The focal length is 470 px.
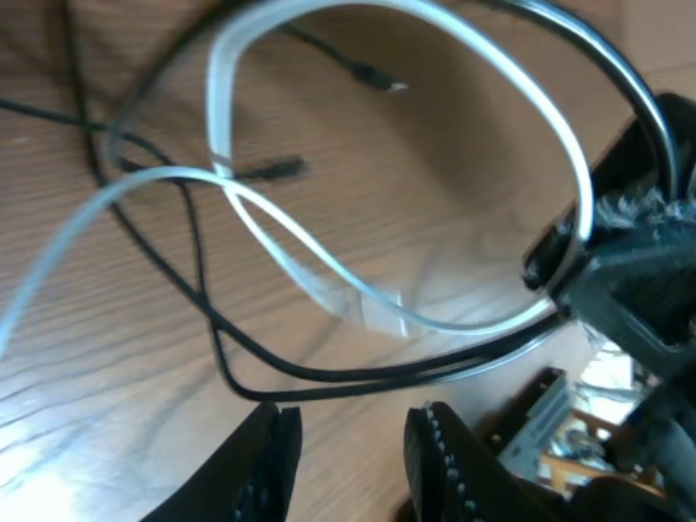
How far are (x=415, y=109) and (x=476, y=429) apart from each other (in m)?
0.309

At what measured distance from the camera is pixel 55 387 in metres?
0.212

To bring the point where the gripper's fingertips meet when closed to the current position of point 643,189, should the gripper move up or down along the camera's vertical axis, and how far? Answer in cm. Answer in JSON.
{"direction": "up", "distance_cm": 5.1}

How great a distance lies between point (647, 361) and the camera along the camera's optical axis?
136 mm

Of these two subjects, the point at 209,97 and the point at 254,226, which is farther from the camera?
the point at 254,226

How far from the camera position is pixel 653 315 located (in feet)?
0.419

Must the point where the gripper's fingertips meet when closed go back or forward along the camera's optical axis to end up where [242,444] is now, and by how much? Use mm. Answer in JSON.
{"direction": "back", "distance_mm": 22}

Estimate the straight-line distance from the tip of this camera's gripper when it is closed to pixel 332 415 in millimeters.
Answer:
244

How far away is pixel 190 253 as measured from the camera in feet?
0.828

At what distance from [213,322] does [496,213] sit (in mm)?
314

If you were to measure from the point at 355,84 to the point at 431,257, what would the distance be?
15.3 cm

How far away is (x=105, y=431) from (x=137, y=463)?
0.025 metres

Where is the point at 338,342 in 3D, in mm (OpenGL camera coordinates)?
(-6, -57, -329)

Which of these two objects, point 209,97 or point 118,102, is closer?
point 118,102

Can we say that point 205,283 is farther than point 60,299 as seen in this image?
Yes

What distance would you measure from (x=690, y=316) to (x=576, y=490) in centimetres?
28.6

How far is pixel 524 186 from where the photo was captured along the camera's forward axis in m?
0.505

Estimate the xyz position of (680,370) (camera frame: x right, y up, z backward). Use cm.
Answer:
(10.0, -3.3, -13.9)

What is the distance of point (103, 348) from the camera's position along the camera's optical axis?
22.5 centimetres

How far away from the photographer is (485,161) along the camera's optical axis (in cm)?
44.9

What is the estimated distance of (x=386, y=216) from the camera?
1.170ft

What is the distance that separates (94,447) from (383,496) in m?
0.229

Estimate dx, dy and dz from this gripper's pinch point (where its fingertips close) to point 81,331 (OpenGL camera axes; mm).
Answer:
(-123, 1, -123)

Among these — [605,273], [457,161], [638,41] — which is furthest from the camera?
[638,41]

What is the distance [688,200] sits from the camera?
10.7cm

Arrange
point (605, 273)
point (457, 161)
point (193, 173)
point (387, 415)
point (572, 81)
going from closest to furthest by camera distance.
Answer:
point (605, 273), point (193, 173), point (387, 415), point (457, 161), point (572, 81)

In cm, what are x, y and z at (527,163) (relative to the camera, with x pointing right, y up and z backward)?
(19.4, 10.6, -50.8)
